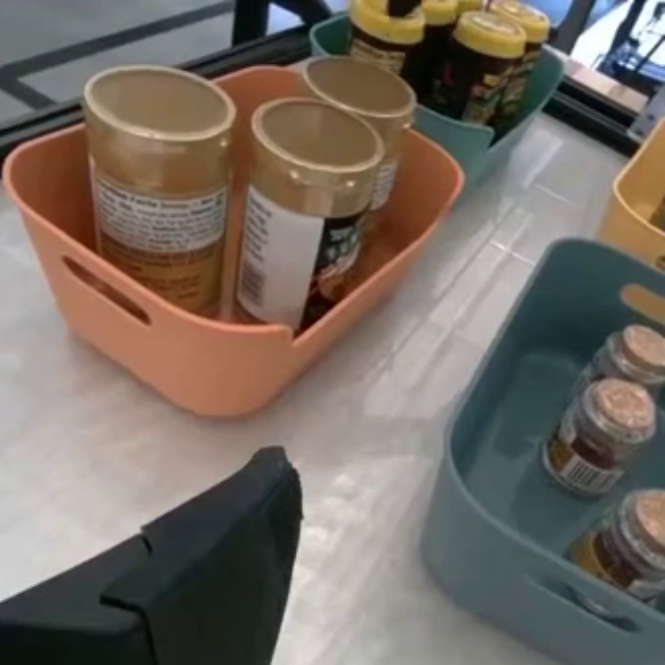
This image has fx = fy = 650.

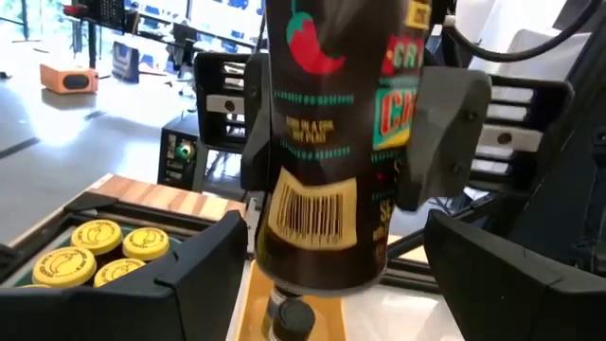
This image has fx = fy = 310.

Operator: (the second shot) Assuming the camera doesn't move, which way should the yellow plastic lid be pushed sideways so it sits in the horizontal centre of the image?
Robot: right
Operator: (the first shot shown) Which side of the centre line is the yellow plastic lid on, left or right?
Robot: right
